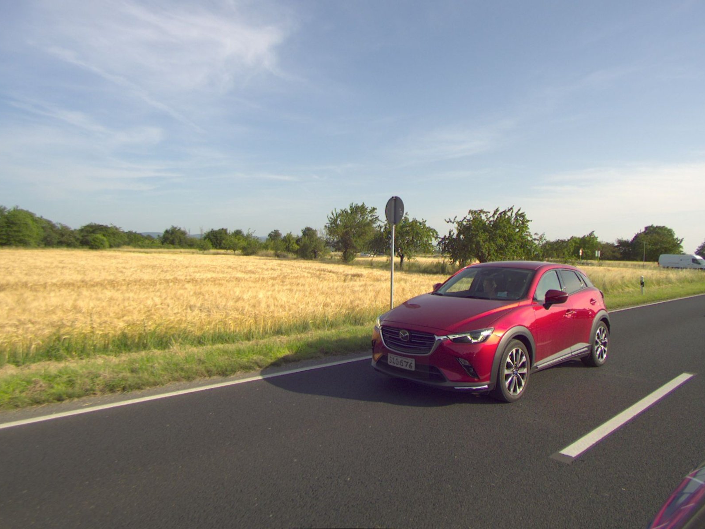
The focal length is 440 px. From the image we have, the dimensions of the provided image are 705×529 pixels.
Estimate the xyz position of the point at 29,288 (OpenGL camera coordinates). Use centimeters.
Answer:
(-1152, -82, -1550)

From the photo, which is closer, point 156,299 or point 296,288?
point 156,299

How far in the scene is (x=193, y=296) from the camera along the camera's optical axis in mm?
12193

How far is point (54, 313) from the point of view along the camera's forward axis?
28.5 feet

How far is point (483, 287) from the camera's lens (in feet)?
23.2

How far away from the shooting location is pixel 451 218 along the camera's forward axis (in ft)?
122

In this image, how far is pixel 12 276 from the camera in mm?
18458

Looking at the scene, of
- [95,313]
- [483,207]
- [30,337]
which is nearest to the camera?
[30,337]

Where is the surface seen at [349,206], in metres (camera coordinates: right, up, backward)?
(-0.30, 6.50, -50.28)

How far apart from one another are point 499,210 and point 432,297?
3332cm

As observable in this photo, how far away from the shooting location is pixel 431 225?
43.2m

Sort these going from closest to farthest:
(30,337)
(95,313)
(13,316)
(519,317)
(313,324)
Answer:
(519,317) → (30,337) → (13,316) → (95,313) → (313,324)

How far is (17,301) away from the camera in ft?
34.5

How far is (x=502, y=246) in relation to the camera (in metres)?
32.9

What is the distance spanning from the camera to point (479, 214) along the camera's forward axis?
35466 mm

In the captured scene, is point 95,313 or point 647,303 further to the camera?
point 647,303

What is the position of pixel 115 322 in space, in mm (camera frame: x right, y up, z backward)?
(-4783, -1117, -8801)

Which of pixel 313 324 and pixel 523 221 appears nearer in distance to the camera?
pixel 313 324

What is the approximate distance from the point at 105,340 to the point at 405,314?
20.0ft

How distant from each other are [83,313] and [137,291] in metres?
6.13

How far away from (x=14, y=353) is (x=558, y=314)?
840cm

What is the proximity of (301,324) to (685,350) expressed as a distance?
7.67 meters

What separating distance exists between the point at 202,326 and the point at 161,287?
7.13 meters
